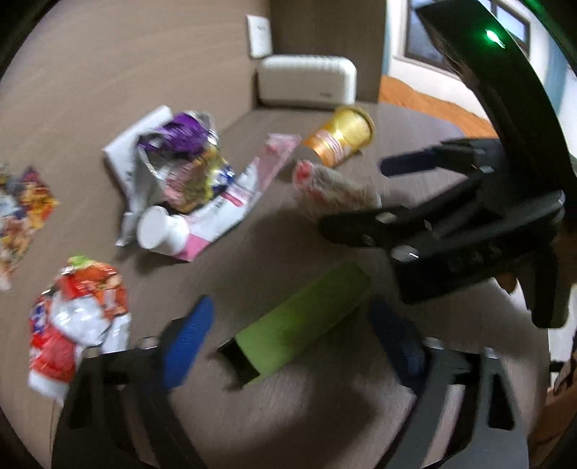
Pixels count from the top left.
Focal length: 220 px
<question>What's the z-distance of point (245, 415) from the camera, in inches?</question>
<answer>3.6</answer>
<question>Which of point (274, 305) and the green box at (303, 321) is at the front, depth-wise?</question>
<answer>green box at (303, 321)</answer>
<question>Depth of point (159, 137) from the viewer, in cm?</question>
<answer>11.8</answer>
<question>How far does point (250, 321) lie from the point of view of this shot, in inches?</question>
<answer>5.1</answer>
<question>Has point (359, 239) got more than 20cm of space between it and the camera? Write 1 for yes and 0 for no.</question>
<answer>0</answer>
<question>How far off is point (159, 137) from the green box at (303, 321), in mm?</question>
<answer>145</answer>
